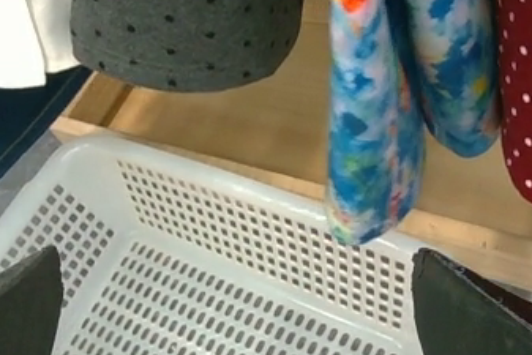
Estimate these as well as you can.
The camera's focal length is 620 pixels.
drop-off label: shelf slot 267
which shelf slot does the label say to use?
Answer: the label says shelf slot 267.
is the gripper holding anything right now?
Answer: no, the dark gripper fingers at the edges are apart with nothing held between them.
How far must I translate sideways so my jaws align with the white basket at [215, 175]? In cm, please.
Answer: 1.7 cm to the left
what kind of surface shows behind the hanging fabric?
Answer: it's a light brown wooden surface.
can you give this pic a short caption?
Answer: colorful fabric items hanging above a white plastic basket full of little holes.
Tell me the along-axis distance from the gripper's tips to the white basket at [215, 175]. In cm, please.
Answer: 21.7 cm
